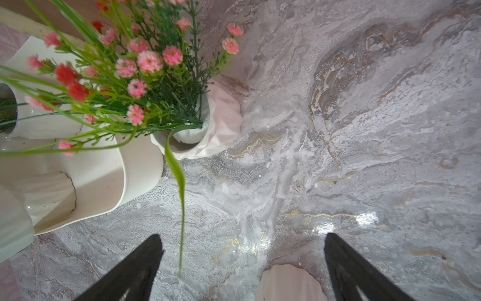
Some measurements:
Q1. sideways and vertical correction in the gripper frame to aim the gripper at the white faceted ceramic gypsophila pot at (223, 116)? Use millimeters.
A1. left 20 millimeters; up 37 millimeters

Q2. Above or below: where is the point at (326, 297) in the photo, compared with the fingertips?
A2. below

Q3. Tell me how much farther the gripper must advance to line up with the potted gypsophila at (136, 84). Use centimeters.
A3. 3.4 centimeters

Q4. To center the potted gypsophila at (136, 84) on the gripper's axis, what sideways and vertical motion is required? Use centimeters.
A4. left 5.8 centimeters; up 7.6 centimeters

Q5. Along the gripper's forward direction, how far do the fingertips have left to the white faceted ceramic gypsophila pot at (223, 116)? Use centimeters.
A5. 10.7 centimeters

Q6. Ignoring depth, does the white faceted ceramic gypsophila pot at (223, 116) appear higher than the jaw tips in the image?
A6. yes

